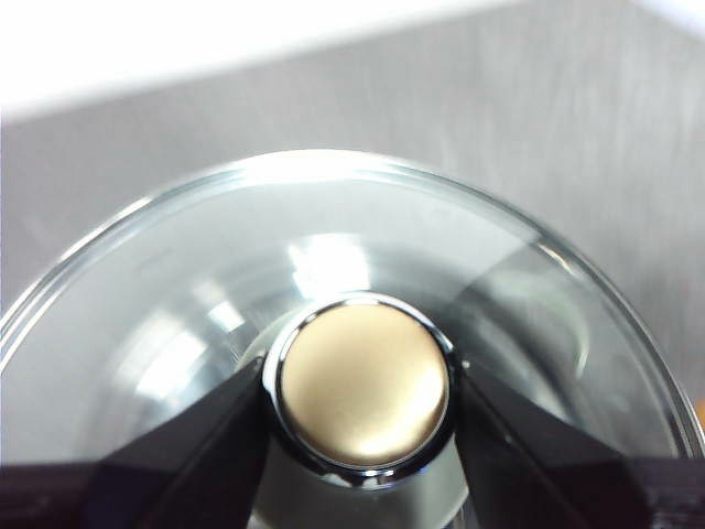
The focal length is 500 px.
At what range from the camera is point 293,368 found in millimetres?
102

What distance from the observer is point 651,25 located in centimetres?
81.5

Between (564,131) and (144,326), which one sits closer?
(144,326)

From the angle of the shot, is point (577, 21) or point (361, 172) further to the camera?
point (577, 21)

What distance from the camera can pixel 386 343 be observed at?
0.11 meters

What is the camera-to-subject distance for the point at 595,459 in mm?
78

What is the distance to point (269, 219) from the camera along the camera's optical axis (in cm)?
21.2

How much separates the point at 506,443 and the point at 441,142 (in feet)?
1.77

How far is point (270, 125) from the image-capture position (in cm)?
58.9

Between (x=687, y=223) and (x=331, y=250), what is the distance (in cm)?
48.0

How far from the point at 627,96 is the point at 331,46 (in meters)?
0.41

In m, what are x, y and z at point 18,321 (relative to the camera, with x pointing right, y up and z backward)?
(-0.120, -0.020, -0.177)

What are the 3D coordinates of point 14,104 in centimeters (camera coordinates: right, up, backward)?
(-38.0, 17.7, -55.0)

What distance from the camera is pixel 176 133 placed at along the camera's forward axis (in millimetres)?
565

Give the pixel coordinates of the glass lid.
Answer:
(165, 331)

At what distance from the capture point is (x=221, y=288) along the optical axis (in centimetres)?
21.1

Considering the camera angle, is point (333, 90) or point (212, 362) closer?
point (212, 362)

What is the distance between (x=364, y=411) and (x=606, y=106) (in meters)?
0.69
